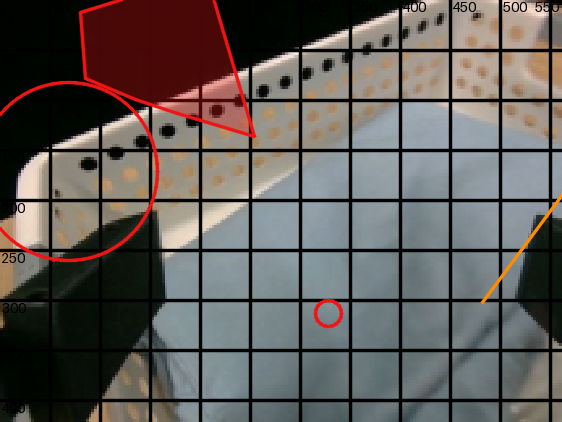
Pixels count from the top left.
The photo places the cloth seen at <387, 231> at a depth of 18 centimeters.
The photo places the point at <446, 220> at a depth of 18 centimeters.
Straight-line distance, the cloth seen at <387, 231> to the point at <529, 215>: 6 centimeters.
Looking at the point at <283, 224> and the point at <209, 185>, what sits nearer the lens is the point at <283, 224>.
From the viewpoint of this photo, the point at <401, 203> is 20 centimeters away.
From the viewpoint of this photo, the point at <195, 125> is 23 centimeters away.
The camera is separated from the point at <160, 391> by 16 centimeters.
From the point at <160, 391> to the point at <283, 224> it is 10 centimeters.
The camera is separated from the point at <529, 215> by 17 centimeters.
